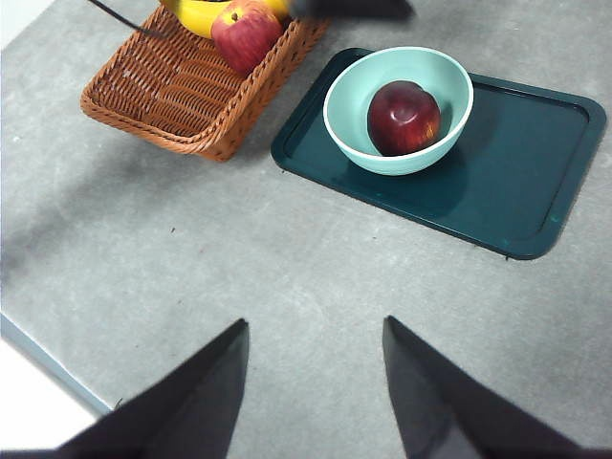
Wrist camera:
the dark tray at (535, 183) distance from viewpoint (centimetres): 35.2
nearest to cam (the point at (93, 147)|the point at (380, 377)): point at (380, 377)
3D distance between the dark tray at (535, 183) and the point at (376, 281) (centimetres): 15.2
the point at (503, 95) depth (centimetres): 40.1
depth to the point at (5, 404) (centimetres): 37.5
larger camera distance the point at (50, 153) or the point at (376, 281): point at (50, 153)
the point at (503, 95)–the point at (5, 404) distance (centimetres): 52.5
